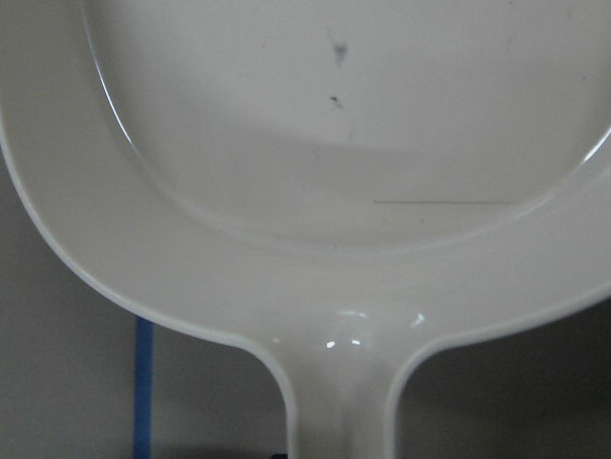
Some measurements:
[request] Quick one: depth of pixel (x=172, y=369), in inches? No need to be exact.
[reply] 10
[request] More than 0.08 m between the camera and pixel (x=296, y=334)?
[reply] yep
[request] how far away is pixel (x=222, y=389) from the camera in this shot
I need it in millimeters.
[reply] 254
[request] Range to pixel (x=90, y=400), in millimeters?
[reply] 264
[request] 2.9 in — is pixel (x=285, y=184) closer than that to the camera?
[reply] nope
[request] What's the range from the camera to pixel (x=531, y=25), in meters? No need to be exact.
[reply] 0.16
